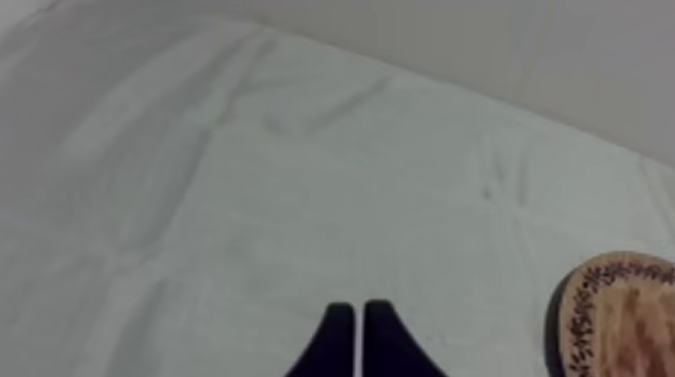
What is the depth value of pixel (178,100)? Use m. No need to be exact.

approximately 0.50 meters

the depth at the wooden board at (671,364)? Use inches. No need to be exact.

approximately 14 inches

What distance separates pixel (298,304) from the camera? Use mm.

approximately 350 millimeters

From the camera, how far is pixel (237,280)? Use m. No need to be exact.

approximately 0.36 meters

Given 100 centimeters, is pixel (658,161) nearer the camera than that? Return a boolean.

true

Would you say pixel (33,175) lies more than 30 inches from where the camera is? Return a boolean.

false

